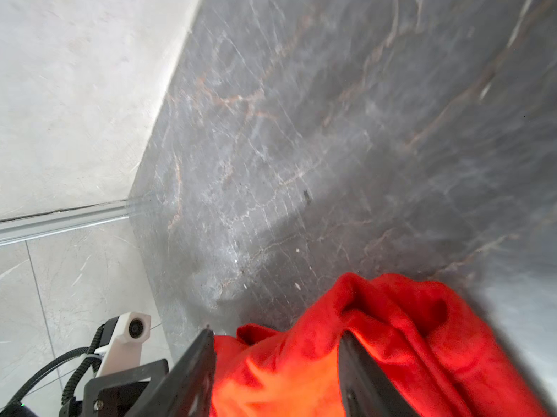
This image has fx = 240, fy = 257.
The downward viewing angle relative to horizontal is 42°.
